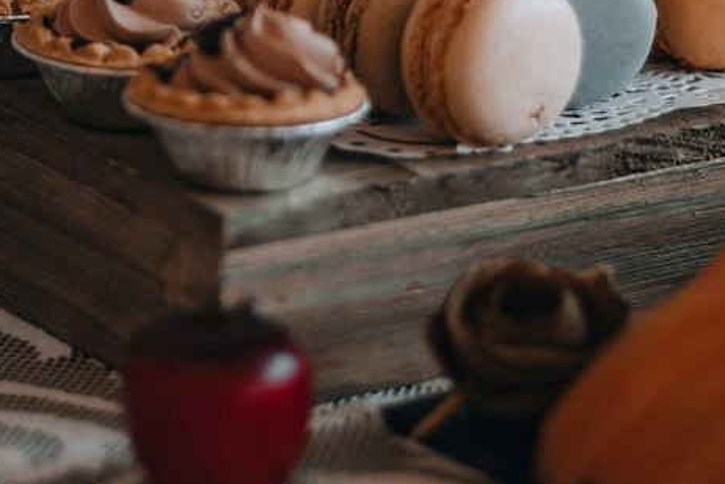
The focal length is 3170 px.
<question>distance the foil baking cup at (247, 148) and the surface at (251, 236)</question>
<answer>19 mm.</answer>
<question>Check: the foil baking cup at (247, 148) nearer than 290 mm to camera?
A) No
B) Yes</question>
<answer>A)</answer>
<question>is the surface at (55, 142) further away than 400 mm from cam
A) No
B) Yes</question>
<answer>B)</answer>
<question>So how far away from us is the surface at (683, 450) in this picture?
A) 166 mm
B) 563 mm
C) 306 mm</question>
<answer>B)</answer>
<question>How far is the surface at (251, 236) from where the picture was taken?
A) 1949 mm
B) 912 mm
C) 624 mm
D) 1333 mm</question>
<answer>C)</answer>
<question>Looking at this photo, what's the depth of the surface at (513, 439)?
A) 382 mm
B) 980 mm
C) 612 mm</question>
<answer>C)</answer>
